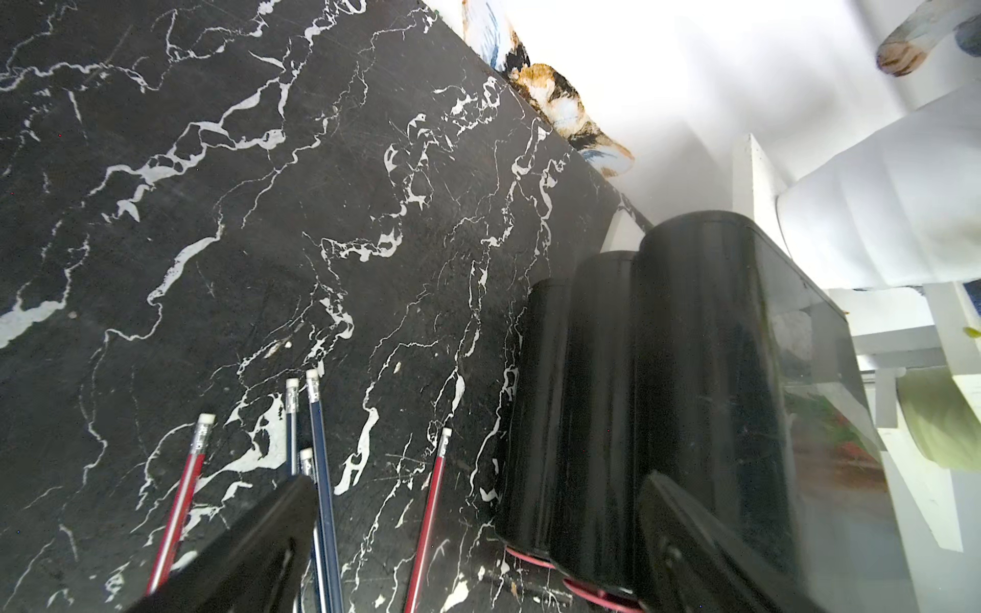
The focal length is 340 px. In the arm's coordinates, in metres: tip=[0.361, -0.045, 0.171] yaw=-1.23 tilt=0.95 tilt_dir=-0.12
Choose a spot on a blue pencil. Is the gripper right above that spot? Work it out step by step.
Blue pencil: at (318, 418)
Spot straight below the gripper: (348, 460)
Offset right in the picture ≈ -0.022 m
Offset up in the picture ≈ 0.024 m
Picture right, in the arm's axes = (cos(yaw), sin(yaw)) = (cos(-1.23), sin(-1.23)) = (0.334, -0.942)
Picture up, in the arm's axes = (-sin(yaw), cos(yaw)) = (0.942, 0.334)
Move = offset right × picture right + offset up × picture up = -0.022 × (0.334, -0.942) + 0.024 × (0.942, 0.334) = (0.015, 0.029) m
Goal = tip + move = (0.361, -0.045) + (0.015, 0.029) = (0.376, -0.016) m
Distance to move = √(0.015² + 0.029²) = 0.033 m
Lined up (within 0.02 m)? 0.033 ≥ 0.02, so no
